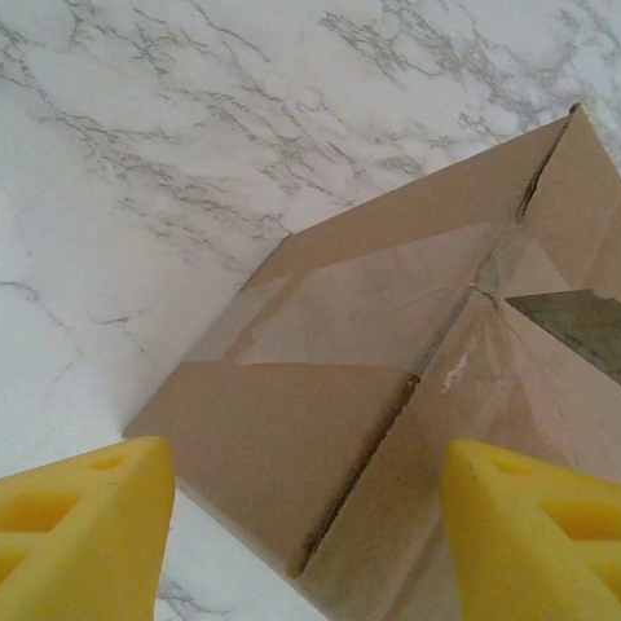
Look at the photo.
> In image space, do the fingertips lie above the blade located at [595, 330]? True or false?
false
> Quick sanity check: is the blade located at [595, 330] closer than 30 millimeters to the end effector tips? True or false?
false
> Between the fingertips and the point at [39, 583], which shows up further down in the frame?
the point at [39, 583]
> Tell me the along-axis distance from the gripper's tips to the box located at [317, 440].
approximately 0.8 centimeters
